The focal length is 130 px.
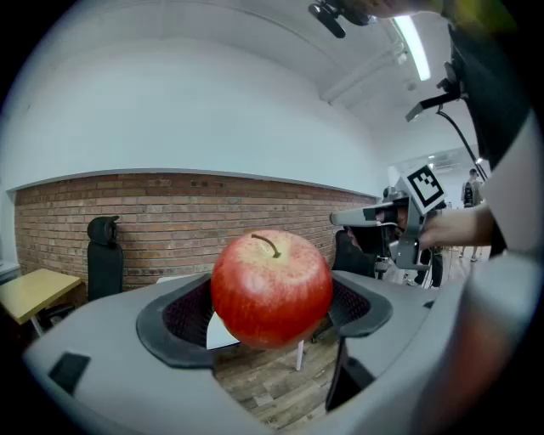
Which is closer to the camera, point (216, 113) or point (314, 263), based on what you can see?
point (314, 263)

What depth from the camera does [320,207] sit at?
4.452 ft

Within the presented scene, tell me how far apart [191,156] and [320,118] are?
4.763 ft

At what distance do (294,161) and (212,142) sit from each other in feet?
2.115

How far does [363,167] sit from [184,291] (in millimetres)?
2425

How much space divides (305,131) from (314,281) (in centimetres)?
139.4

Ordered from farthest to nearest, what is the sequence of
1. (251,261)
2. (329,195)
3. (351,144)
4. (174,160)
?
(351,144), (329,195), (174,160), (251,261)

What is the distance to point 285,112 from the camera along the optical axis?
0.989 metres

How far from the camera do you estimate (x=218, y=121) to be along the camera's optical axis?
2.327ft

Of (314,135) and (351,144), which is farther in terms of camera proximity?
(351,144)

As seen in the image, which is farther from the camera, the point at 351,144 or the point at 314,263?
the point at 351,144

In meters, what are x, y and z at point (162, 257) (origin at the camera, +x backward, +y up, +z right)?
(-0.646, -0.259, -0.688)

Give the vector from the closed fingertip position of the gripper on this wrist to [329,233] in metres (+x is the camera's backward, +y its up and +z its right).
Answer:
(-1.311, -0.147, 0.663)

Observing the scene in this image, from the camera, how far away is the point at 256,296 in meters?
0.054

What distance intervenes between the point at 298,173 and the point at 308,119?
2.243ft

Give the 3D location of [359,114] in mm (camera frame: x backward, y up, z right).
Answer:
(-1899, 2078, 1772)

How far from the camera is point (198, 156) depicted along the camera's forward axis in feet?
2.168

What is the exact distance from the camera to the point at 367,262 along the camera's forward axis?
1.045 meters

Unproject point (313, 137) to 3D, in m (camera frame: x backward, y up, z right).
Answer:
(-1.156, 0.806, 0.420)

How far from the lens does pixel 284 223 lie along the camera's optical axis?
1.110 metres

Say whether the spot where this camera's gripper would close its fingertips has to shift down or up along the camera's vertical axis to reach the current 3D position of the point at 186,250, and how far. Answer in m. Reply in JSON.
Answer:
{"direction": "down", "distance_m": 0.168}

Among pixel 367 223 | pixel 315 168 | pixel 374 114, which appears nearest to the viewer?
pixel 367 223

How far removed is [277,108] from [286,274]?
4.384 feet

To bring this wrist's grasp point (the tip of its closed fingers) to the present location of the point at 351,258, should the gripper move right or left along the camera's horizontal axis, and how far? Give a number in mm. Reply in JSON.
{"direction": "right", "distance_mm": 820}

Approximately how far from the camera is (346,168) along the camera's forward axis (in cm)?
145.2

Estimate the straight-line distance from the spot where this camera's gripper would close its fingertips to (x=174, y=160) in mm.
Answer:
828

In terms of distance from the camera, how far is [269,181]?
3.458 ft
